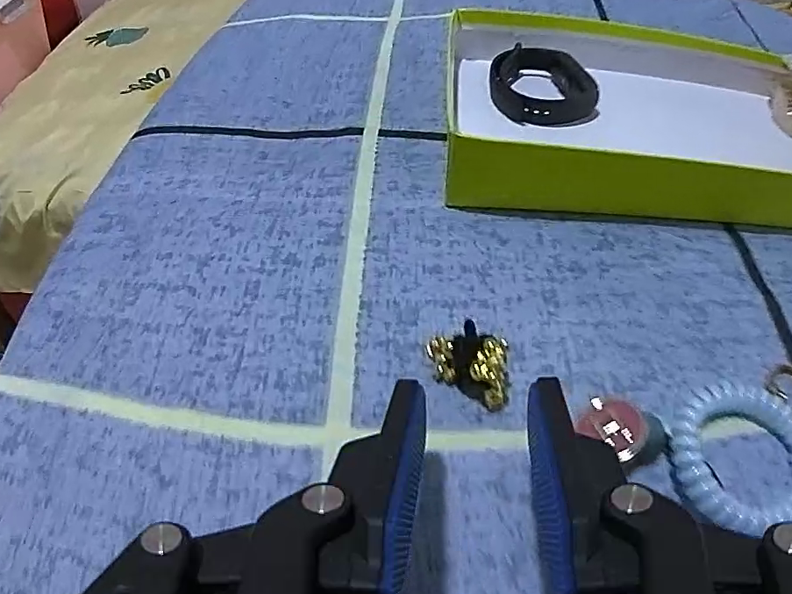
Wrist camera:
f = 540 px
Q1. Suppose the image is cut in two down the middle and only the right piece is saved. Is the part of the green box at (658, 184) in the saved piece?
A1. Yes

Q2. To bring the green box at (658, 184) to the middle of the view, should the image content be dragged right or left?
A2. Left

